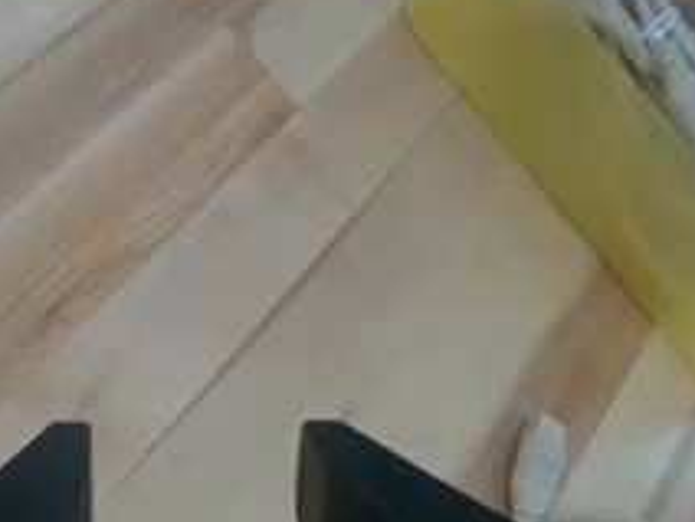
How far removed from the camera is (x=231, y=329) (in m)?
0.374

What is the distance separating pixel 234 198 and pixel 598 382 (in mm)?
180

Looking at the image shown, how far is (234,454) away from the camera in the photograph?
358 millimetres

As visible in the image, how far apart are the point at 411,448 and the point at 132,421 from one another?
0.371 ft

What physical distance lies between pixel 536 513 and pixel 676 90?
0.173m

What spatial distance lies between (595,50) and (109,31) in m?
0.187

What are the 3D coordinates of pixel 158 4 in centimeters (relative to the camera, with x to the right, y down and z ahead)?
(-7.3, -9.8, 40.3)

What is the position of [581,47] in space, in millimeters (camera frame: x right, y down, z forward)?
(86, -82, 443)

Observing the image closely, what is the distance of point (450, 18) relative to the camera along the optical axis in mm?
465

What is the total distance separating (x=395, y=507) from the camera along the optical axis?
0.086 m

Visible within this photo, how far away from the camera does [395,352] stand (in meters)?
0.414

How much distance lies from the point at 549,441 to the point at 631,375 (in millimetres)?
67

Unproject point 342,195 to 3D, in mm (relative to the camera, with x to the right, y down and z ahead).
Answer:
(-4, -25, 425)

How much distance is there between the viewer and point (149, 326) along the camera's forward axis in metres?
0.355

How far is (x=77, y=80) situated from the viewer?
369 millimetres

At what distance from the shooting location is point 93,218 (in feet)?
1.164

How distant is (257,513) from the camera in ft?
1.168
